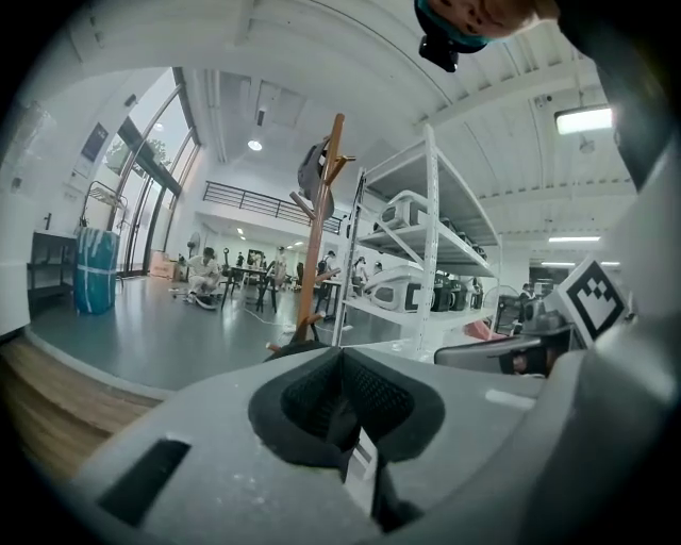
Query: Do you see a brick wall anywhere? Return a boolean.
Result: False
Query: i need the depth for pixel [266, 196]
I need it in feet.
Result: 18.2
